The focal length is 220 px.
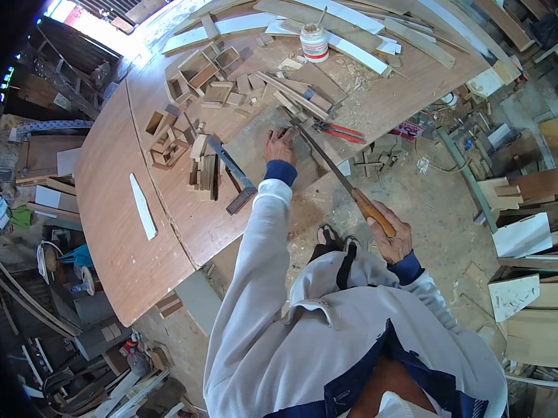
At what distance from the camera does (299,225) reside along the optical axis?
1347 millimetres

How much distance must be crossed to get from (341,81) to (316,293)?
592 mm

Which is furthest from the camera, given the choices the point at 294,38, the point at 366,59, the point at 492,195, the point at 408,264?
the point at 492,195

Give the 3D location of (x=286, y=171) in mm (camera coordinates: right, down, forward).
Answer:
(17, -86, 496)

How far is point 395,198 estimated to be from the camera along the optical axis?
1199 mm

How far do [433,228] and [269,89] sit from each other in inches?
50.63

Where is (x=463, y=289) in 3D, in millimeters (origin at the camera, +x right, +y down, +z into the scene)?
(1355, 600, 1071)

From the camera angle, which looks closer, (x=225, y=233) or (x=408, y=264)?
(x=408, y=264)

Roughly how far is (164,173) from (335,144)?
2.008 ft

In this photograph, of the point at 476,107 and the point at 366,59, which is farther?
the point at 476,107

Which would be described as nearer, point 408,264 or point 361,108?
point 408,264

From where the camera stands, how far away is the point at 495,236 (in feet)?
3.17

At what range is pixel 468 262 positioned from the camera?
1.07 meters

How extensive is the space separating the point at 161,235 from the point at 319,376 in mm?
741

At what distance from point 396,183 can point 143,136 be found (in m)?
1.40

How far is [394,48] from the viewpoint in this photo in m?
0.48

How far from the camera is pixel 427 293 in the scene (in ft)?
1.05

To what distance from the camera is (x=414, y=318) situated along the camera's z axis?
22.4 cm

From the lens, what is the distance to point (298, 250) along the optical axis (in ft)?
4.42

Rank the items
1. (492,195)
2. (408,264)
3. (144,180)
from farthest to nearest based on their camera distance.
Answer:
(492,195) > (144,180) > (408,264)

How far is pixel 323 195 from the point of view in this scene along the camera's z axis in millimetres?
1330

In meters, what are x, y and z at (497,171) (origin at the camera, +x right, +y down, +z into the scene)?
(1.543, -0.297, 0.908)

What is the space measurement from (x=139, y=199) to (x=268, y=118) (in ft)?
2.03
